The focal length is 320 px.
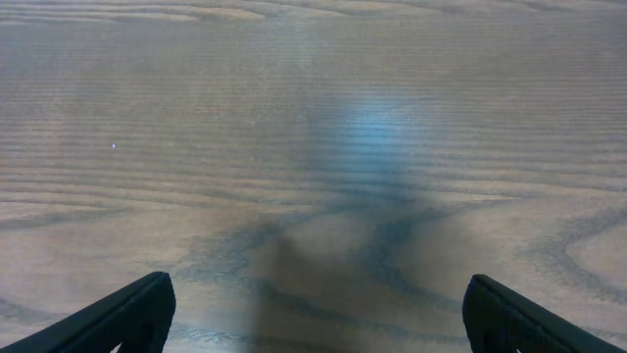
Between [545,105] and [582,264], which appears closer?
[582,264]

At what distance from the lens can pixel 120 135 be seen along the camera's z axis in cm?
23.2

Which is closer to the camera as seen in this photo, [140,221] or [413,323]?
[413,323]

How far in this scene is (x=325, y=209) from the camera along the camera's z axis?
20.5 centimetres

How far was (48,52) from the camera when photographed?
10.61 inches

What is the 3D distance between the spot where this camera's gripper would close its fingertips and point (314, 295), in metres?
0.09

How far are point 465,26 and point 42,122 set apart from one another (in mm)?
351

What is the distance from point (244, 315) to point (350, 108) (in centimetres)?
15.7

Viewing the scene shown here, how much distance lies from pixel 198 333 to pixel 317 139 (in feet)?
0.46

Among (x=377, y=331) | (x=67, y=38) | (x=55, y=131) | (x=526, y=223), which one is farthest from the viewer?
(x=67, y=38)

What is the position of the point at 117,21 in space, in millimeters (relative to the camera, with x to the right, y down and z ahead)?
(-180, -141, 285)

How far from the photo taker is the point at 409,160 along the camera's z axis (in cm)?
22.0

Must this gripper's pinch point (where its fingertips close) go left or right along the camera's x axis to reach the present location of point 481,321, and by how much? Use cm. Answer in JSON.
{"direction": "right", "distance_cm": 4.6}

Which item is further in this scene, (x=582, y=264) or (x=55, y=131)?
(x=55, y=131)

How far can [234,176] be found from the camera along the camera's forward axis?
216 mm

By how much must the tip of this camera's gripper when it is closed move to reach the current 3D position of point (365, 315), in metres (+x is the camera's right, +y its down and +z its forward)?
(0.029, 0.044, 0.083)

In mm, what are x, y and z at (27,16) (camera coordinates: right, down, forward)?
(-265, -148, 290)

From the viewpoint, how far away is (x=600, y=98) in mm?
241

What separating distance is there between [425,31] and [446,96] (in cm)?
7.0

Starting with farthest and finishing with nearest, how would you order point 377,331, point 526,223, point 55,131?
1. point 55,131
2. point 526,223
3. point 377,331

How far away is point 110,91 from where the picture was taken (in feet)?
0.82

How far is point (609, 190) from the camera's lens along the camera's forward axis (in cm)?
20.8

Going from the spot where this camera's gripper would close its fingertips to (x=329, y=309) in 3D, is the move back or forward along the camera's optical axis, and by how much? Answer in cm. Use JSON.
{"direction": "forward", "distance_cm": 8.4}

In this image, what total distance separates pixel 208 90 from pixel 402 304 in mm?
205

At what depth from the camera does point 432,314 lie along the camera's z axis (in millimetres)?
178

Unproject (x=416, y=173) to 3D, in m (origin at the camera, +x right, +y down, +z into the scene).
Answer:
(0.068, -0.003, 0.215)

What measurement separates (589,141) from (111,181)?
1.104ft
